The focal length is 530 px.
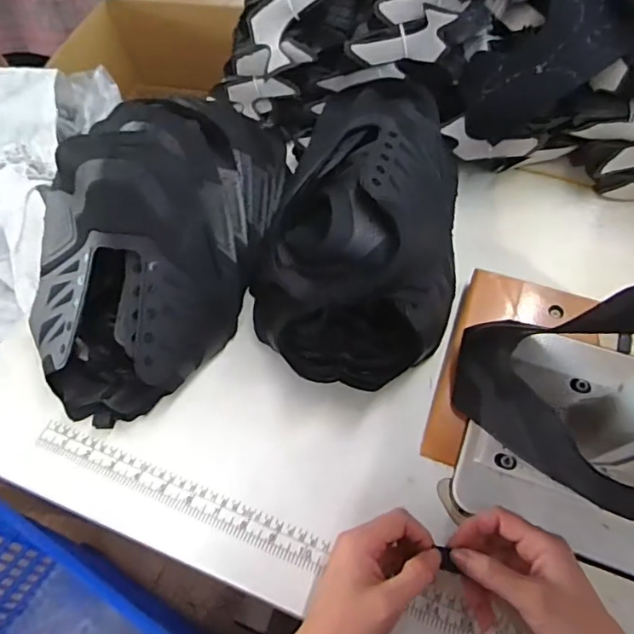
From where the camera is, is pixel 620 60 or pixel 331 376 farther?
pixel 620 60

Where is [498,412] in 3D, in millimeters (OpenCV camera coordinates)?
(149, 78, 434)

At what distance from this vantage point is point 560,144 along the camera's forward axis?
0.628 meters

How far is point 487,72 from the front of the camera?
0.541m

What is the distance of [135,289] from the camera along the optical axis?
1.446 ft

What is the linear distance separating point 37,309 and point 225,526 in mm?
268

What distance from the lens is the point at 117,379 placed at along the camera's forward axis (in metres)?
0.483

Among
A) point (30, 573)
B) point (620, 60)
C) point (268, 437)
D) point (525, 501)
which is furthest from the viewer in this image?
point (30, 573)

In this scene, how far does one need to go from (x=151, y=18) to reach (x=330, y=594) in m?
1.483

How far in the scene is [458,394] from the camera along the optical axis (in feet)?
1.540

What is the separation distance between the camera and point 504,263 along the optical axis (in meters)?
0.584

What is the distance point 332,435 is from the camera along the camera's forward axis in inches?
18.73

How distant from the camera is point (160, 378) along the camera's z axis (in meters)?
0.443

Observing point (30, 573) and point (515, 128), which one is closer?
point (515, 128)

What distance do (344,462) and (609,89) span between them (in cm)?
47.1

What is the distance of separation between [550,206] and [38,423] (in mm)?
601

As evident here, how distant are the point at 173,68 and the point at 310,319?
51.45 inches

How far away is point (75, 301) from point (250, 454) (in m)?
0.200

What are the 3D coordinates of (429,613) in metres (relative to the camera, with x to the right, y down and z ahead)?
(0.083, 0.220, 0.393)

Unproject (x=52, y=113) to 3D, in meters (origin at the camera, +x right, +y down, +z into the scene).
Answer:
(-0.444, -0.341, 0.888)

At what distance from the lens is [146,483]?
453 millimetres

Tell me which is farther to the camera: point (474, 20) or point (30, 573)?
point (30, 573)

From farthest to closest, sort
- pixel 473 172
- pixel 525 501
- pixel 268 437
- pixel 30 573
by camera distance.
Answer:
pixel 30 573 → pixel 473 172 → pixel 268 437 → pixel 525 501
